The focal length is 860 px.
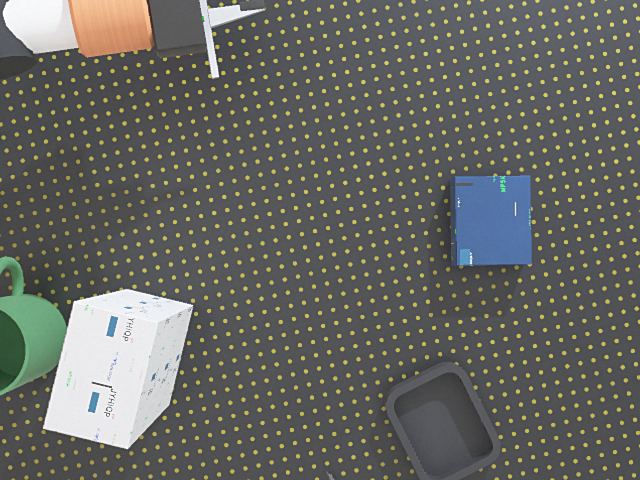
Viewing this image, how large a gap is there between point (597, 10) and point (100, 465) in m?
0.647

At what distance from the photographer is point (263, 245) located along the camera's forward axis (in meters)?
0.826

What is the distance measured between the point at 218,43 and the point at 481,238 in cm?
31.2

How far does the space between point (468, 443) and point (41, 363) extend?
40.2 centimetres

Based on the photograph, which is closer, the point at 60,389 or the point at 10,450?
the point at 60,389

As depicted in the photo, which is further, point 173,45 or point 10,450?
point 10,450

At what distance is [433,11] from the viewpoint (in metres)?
0.828

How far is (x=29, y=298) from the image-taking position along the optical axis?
797mm

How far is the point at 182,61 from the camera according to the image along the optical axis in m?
0.827

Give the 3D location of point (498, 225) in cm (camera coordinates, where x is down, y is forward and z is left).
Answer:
(-1.3, 79.6, -16.5)

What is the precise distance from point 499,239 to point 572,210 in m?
0.087

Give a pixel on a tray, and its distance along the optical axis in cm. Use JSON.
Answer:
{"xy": [442, 423], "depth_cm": 82.2}

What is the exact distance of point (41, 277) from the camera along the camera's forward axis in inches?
32.53

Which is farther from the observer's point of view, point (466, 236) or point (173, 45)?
point (466, 236)

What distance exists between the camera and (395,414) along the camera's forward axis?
80.6 centimetres

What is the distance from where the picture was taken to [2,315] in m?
0.822

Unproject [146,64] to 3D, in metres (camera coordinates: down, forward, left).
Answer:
(-0.169, 0.827, 0.167)

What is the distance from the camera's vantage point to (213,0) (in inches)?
32.58
